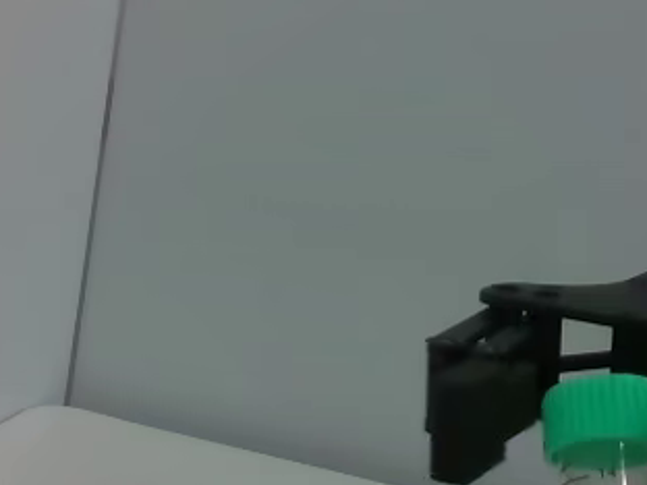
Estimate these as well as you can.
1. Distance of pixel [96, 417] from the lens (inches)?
Roughly 32.6in from the viewpoint.
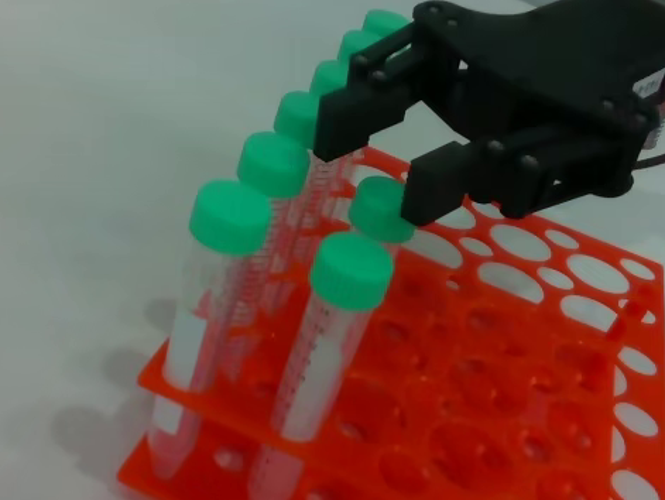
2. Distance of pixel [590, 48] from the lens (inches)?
Roughly 11.1in from the viewpoint.
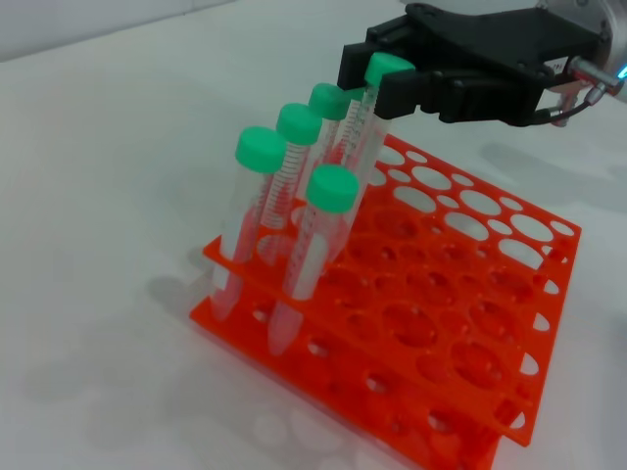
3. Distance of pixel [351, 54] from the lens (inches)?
Roughly 11.2in from the viewpoint.
